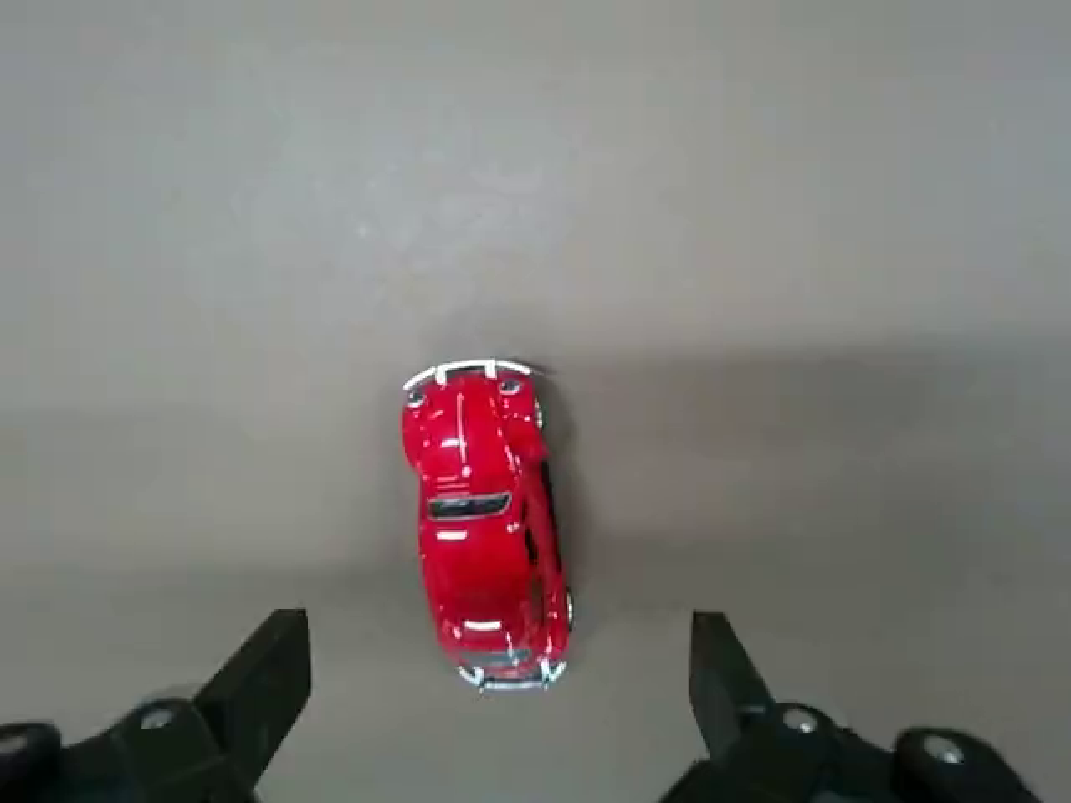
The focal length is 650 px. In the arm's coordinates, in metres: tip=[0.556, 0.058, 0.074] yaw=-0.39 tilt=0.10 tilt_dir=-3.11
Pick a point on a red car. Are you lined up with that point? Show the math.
Red car: at (499, 598)
Where the gripper would land: (525, 555)
Error right in the image: about -0.009 m
Error up in the image: about -0.013 m
Image right, in the arm's axes = (cos(yaw), sin(yaw)) = (cos(-0.39), sin(-0.39)) = (0.925, -0.380)
Image up, in the arm's axes = (-sin(yaw), cos(yaw)) = (0.380, 0.925)
Move = error right * image right + error up * image up = -0.009 * (0.925, -0.380) + (-0.013) * (0.380, 0.925) = (-0.013, -0.009) m
Target = tip + move = (0.556, 0.058) + (-0.013, -0.009) = (0.543, 0.049) m
Length of the move = sqrt((-0.013)^2 + (-0.009)^2) = 0.016 m
Lined up (within 0.02 m)? 0.016 < 0.02, so yes
